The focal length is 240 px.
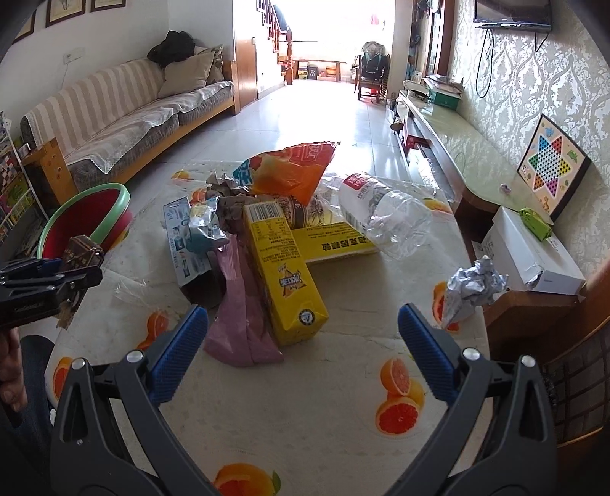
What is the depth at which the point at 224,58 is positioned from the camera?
1665mm

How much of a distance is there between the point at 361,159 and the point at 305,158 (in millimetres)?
1290

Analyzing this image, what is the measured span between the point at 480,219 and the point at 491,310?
326mm

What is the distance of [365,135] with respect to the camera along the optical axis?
170.6cm

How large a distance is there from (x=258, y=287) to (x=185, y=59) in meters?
2.253

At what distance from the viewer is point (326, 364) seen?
188 mm

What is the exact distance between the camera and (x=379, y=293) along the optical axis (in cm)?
24.1

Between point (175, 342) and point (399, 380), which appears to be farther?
point (399, 380)

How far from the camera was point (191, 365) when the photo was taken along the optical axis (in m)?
0.178

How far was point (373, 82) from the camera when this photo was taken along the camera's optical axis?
2.446 meters

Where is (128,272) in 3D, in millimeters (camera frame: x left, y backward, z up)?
(234, -248, -45)

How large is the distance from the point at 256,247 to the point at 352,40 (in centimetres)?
481.2

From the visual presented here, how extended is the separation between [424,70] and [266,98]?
1.899 m

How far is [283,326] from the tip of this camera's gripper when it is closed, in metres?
0.042

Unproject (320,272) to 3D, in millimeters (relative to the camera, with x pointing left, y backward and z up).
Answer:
(-19, -261, -37)

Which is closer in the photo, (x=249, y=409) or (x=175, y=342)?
(x=175, y=342)

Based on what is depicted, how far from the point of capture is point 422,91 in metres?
1.330

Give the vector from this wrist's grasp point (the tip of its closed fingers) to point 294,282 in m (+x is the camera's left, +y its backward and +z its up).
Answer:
(0.008, -0.050, 0.003)

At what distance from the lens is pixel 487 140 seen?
88.1cm

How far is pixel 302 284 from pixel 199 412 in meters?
0.150

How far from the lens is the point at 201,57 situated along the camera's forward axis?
56.41 inches

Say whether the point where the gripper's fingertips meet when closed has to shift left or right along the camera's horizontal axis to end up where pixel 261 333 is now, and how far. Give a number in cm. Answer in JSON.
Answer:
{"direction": "left", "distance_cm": 3.7}

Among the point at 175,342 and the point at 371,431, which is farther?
the point at 371,431

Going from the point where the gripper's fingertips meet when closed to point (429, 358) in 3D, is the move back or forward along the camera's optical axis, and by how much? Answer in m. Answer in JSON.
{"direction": "back", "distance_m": 0.056}

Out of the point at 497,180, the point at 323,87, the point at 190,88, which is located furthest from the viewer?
the point at 323,87

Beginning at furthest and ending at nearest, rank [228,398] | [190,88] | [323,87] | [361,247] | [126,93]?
1. [323,87]
2. [190,88]
3. [126,93]
4. [361,247]
5. [228,398]

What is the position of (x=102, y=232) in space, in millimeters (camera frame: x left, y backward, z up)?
(297, -252, 9)
